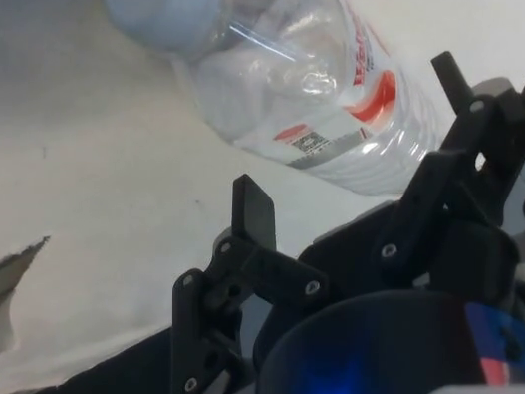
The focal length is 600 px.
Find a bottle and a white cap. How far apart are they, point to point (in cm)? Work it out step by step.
Bottle: pixel (288, 74), depth ≈ 20.7 cm
White cap: pixel (168, 9), depth ≈ 17.1 cm
Gap in the image plane ≈ 3.6 cm
Depth gap = 20.7 − 17.1 = 3.6 cm
Distance = √(gap in the image plane² + depth gap²) = √(3.6² + 3.6²) = 5.1 cm
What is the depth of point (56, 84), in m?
0.239
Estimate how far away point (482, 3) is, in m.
0.316
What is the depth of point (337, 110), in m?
0.228
